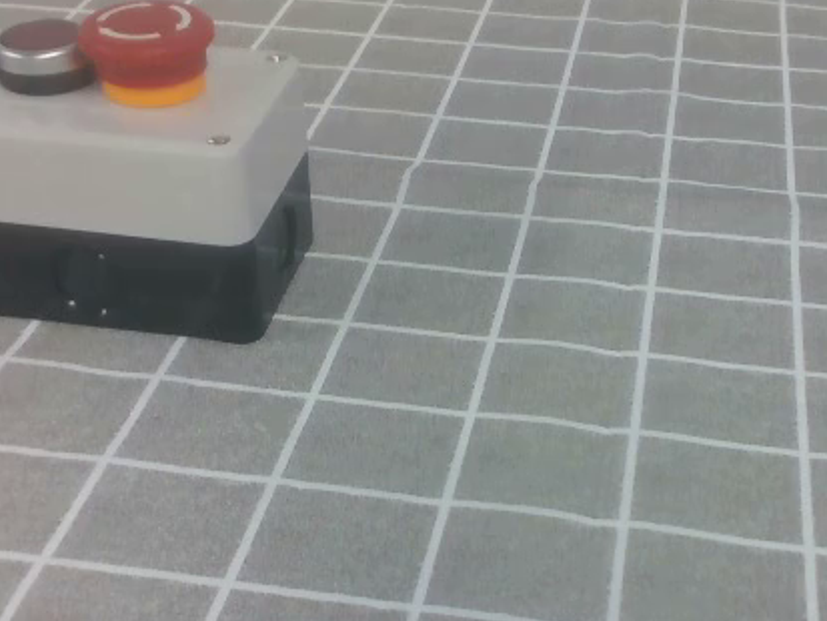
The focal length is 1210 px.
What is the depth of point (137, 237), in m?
0.36
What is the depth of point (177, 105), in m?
0.36
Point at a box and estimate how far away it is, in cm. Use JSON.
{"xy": [77, 179], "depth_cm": 35.4}
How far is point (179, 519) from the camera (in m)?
0.32
